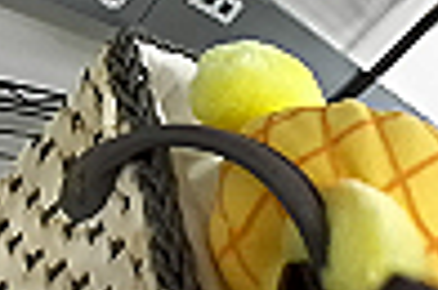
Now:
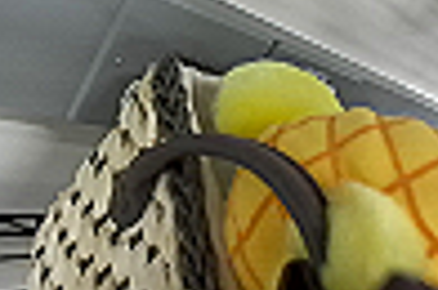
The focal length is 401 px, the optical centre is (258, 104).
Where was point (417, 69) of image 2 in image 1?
[317, 9]
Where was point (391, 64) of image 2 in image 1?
[294, 0]
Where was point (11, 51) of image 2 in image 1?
out of view
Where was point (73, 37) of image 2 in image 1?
out of view
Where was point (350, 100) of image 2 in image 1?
[255, 18]
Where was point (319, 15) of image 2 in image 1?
out of view
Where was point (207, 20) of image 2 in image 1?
out of view
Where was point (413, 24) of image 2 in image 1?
out of view
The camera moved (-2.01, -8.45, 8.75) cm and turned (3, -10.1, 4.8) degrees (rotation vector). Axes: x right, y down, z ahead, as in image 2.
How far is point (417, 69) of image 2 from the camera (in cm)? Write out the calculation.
Same point in image 1: (317, 9)
Lens distortion: small
Corrected for the turn = (317, 9) rotated by (-3, 10.1, -4.8) degrees = (383, 20)
Disparity in y = 20 - 69 = -49 px
Pixels from centre = 20 - 104 = -84 px
Depth = (focal length × move down - pixels from centre × move ahead) / disparity = (401 × (-8.45) - (-84) × 8.75) / (-49) = (-3388.45 - (-735)) / (-49) = -2653.45 / (-49) = 54.2 cm
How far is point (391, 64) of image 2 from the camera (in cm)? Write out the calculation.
Same point in image 1: (294, 0)
Lens distortion: small
Corrected for the turn = (294, 0) rotated by (-3, 10.1, -4.8) degrees = (358, 14)
Disparity in y = 14 - 64 = -50 px
Pixels from centre = 14 - 104 = -90 px
Depth = (focal length × move down - pixels from centre × move ahead) / disparity = (401 × (-8.45) - (-90) × 8.75) / (-50) = (-3388.45 - (-787.5)) / (-50) = -2600.95 / (-50) = 52.0 cm
